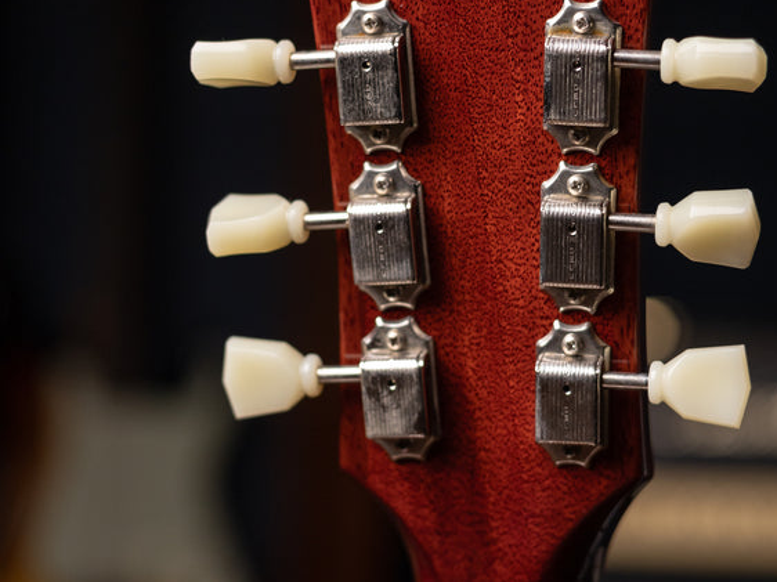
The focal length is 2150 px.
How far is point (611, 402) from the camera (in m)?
0.534
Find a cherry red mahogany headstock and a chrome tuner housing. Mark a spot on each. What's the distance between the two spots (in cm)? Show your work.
Cherry red mahogany headstock: at (485, 188), depth ≈ 53.4 cm
Chrome tuner housing: at (581, 76), depth ≈ 51.0 cm
Offset across the image ≈ 3.4 cm
Depth offset = 53.4 − 51.0 = 2.4 cm
Straight-line distance = √(offset across the image² + depth offset²) = √(3.4² + 2.4²) = 4.2 cm
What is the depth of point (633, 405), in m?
0.532
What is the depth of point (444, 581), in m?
0.552
